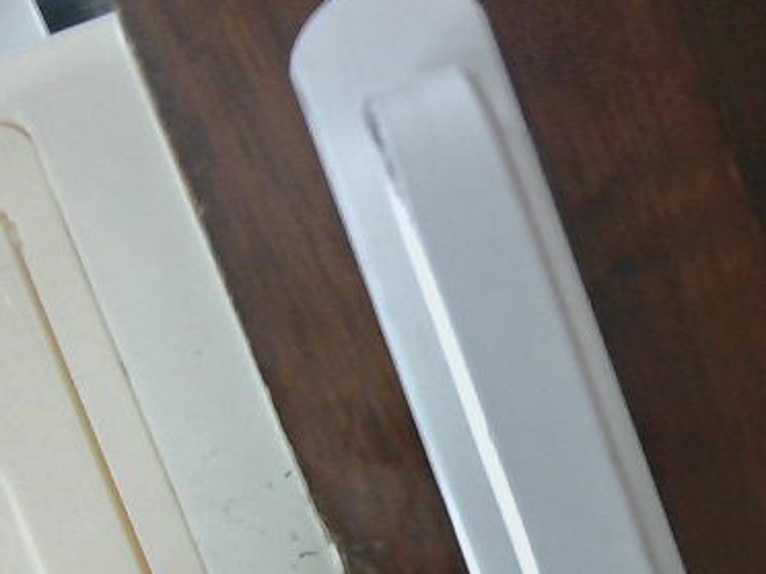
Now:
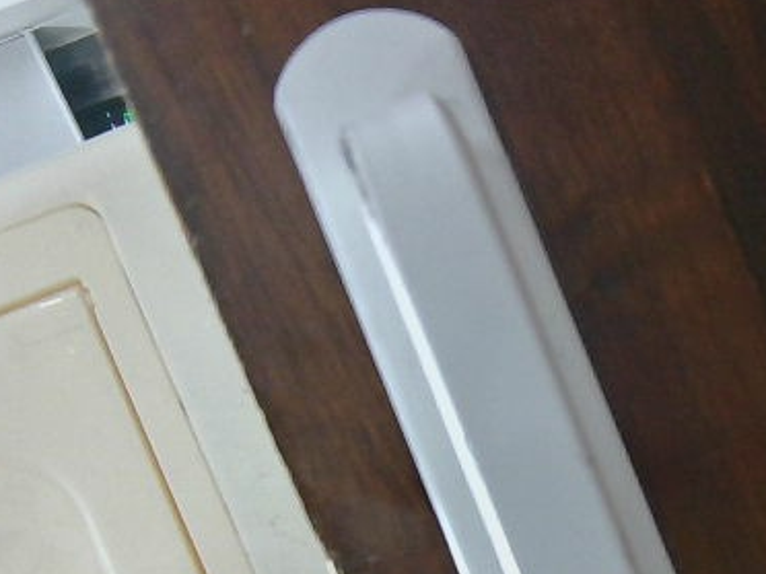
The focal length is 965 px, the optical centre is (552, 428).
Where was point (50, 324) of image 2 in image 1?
out of view
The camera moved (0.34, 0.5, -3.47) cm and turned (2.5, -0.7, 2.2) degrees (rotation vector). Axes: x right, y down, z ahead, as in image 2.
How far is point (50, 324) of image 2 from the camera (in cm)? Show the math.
Same point in image 1: out of view, so can't triangulate
Estimated depth: about 24.5 cm
